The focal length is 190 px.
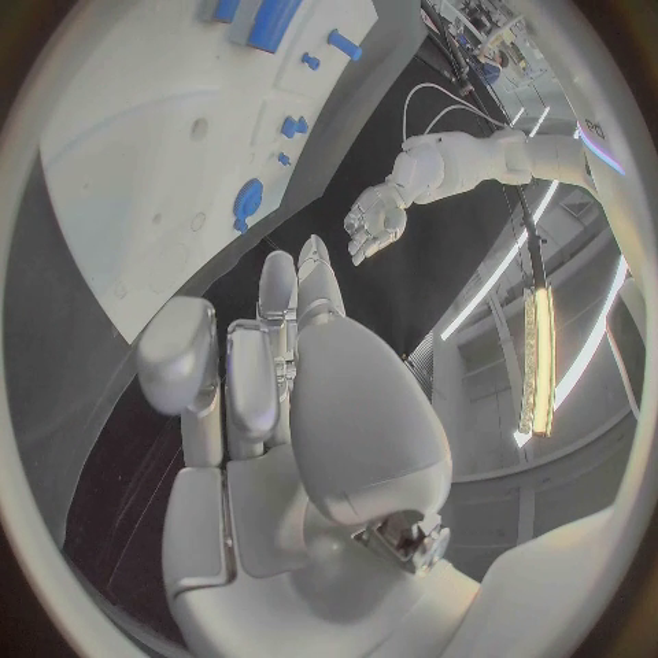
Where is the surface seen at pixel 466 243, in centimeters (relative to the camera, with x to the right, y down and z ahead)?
(93.2, -44.1, 92.9)

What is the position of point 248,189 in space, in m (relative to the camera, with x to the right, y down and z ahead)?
(-0.113, -0.170, 0.239)

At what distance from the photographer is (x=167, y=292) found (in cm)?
21.3

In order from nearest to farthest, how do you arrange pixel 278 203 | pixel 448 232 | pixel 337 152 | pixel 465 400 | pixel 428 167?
pixel 428 167 → pixel 278 203 → pixel 337 152 → pixel 448 232 → pixel 465 400

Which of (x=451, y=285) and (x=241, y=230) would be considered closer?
(x=241, y=230)

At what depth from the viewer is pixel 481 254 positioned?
0.926 m

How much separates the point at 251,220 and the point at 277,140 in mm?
147

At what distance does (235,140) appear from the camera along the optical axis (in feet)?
0.512

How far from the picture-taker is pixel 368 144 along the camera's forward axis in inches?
22.58

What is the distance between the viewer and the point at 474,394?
1907 mm

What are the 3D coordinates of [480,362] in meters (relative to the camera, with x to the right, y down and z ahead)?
(2.239, 0.388, 2.034)

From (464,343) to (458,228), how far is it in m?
2.076

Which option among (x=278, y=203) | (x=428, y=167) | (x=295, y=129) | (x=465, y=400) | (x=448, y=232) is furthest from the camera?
(x=465, y=400)

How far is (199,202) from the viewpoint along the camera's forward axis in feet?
0.571

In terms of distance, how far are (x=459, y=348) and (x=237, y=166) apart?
317.7cm

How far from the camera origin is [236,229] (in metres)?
0.287

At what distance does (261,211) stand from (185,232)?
0.201m

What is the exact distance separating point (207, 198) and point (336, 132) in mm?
397

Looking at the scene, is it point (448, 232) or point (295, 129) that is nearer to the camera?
point (295, 129)

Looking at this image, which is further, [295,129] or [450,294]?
[450,294]

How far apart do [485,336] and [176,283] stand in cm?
315.3

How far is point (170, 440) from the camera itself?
589 mm

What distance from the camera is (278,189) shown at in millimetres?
355
